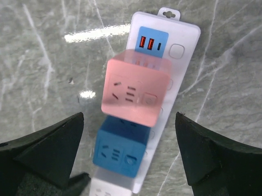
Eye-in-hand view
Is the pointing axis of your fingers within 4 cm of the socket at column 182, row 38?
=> No.
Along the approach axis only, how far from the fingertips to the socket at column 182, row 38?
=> 8.5 cm.
